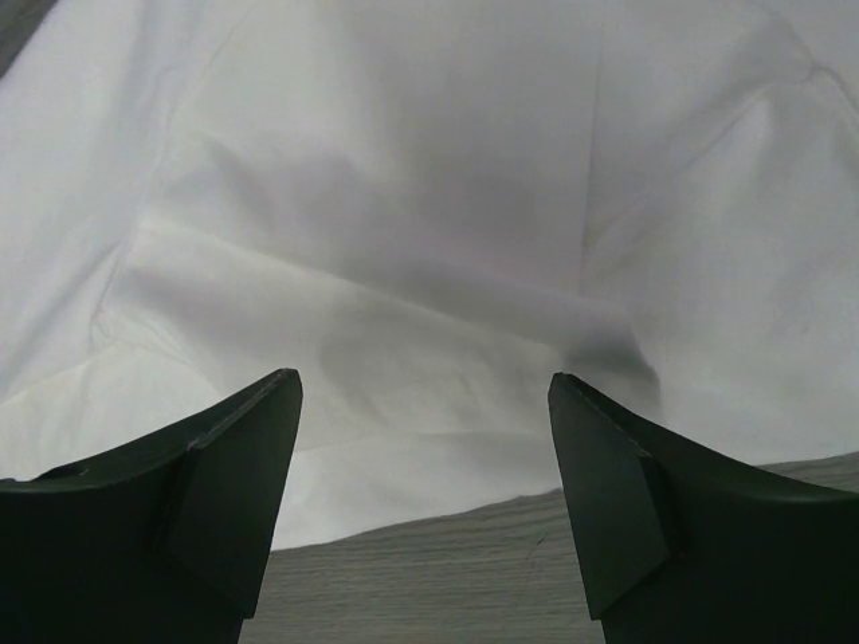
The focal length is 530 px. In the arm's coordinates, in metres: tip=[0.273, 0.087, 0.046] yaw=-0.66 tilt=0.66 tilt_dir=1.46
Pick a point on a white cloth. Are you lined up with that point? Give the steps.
White cloth: pixel (431, 207)
Going straight down, the gripper lands at: (461, 344)
Error right in the image ≈ -0.011 m
Error up in the image ≈ 0.046 m
Image right, in the arm's axes = (cos(yaw), sin(yaw)) = (cos(-0.66), sin(-0.66)) = (0.790, -0.613)
Image up, in the arm's axes = (-sin(yaw), cos(yaw)) = (0.613, 0.790)
Move = error right × image right + error up × image up = -0.011 × (0.790, -0.613) + 0.046 × (0.613, 0.790) = (0.020, 0.043) m
New position = tip + move = (0.273, 0.087) + (0.020, 0.043) = (0.293, 0.130) m
Distance to move = √(0.020² + 0.043²) = 0.047 m
Lined up (within 0.02 m)? 0.047 ≥ 0.02, so no
